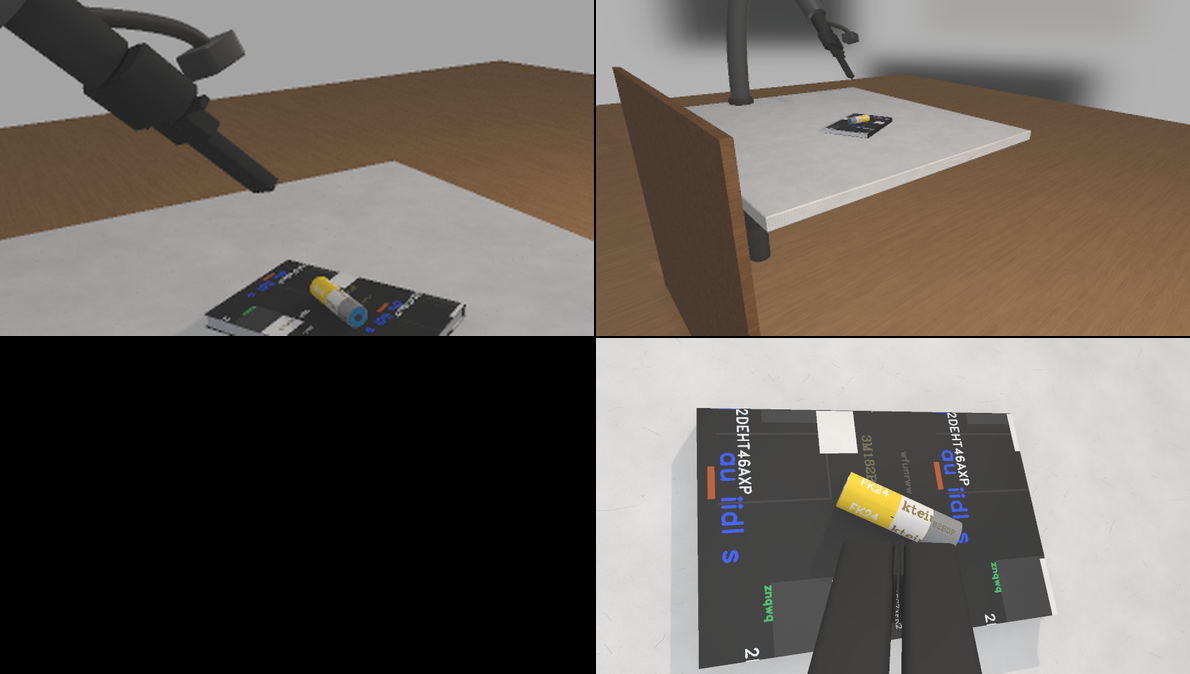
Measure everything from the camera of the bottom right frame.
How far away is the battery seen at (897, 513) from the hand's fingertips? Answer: 12.4 centimeters
